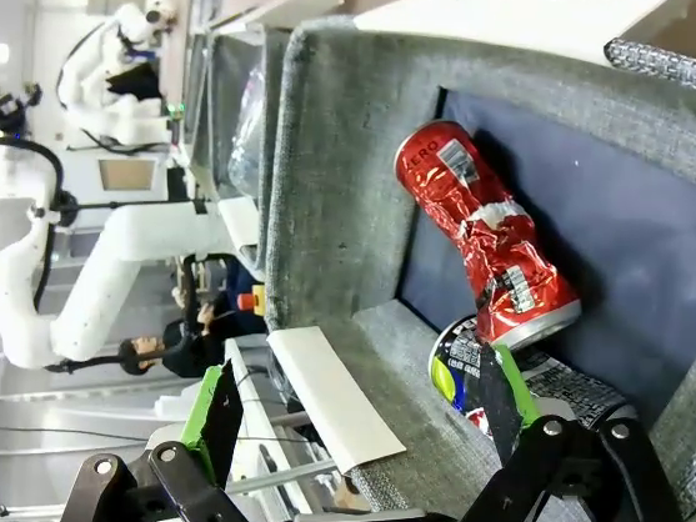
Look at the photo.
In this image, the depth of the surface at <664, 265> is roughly 16.2 centimetres.
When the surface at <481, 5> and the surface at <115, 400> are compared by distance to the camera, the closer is the surface at <481, 5>.
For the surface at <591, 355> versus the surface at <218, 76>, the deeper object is the surface at <218, 76>.
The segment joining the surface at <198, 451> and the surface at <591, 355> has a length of 18.4 centimetres.
